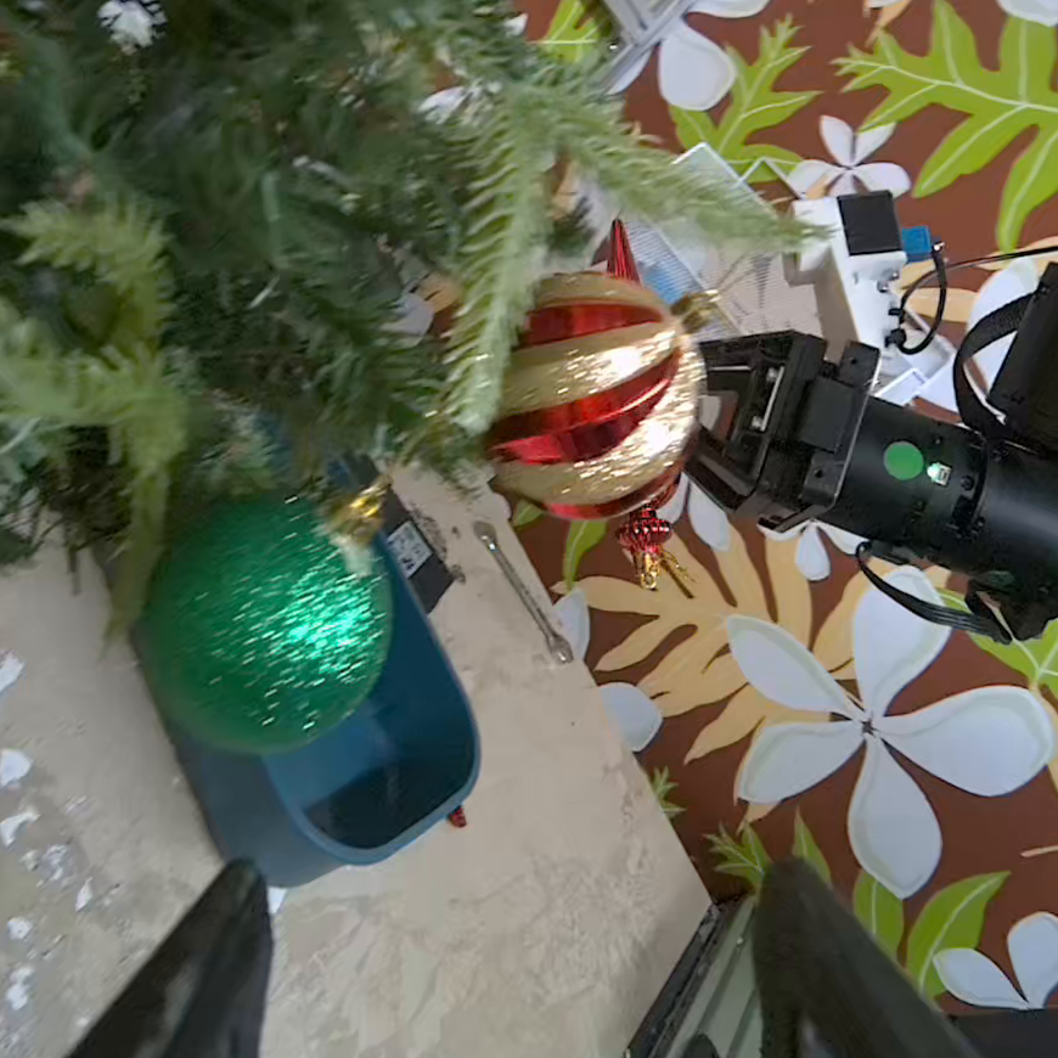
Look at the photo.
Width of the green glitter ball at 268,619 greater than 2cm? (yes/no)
Yes.
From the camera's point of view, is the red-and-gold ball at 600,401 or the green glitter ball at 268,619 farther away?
The red-and-gold ball.
